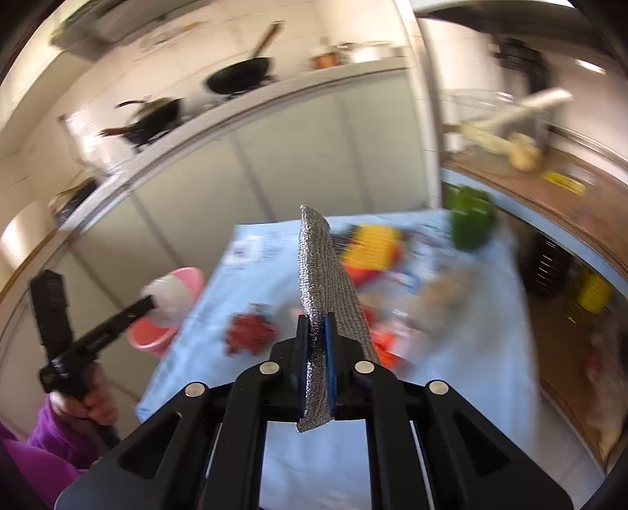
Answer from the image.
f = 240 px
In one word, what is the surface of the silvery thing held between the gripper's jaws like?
Glittery

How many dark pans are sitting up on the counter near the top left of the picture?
There are two dark pans near the top left of the counter.

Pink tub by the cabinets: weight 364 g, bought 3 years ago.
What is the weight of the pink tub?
The pink tub weighs 364 g.

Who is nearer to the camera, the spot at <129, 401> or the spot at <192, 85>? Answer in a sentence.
It looks like the spot at <129, 401> is nearer.

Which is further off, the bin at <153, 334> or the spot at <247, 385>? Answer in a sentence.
The bin at <153, 334> is further away.

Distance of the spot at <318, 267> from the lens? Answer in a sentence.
Its depth is about 0.136m.

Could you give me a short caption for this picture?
A black gripper holds up a sparkly silver item in a kitchen, with assorted colourful things on a light blue cloth behind it.

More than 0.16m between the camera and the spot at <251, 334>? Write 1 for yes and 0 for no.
1

